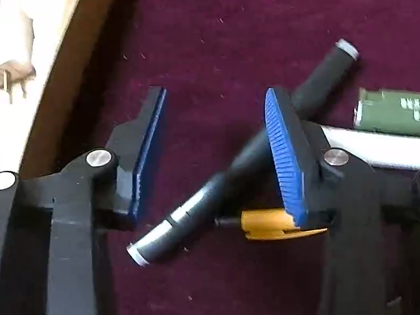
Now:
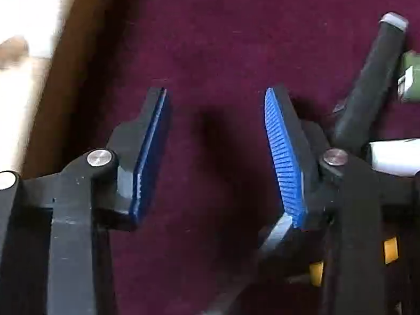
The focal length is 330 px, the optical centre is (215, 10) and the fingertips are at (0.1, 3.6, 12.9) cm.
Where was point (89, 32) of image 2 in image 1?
[83, 59]
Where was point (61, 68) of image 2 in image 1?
[55, 91]
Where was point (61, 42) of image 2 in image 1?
[55, 65]
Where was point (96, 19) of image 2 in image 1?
[90, 48]
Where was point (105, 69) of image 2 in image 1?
[98, 95]
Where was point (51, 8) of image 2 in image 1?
[49, 37]
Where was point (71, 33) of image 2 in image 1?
[65, 59]
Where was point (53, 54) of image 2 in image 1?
[47, 77]
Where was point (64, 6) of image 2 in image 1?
[60, 33]
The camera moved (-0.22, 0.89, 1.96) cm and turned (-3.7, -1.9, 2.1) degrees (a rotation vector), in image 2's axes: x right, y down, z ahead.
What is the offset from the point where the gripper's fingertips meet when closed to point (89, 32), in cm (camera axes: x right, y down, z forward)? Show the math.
Same point in image 1: (83, 59)
Lens distortion: too large to triangulate
Depth by eye ≈ 16.6 cm
Right of the camera ≈ -6.7 cm
Down from the camera ≈ 1.2 cm
From the fingertips = (right, down, depth) - fingertips = (-6.7, 1.2, 16.6) - (0.1, 3.6, 12.9) = (-6.8, -2.4, 3.7) cm
If I closed now, would that point be between the fingertips? no
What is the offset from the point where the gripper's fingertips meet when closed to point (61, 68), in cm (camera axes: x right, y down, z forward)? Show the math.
Same point in image 1: (55, 91)
Lens distortion: too large to triangulate
Depth by eye ≈ 14.3 cm
Right of the camera ≈ -7.4 cm
Down from the camera ≈ 2.7 cm
From the fingertips = (right, down, depth) - fingertips = (-7.4, 2.7, 14.3) - (0.1, 3.6, 12.9) = (-7.5, -0.9, 1.4) cm
If I closed now, would that point be between the fingertips? no
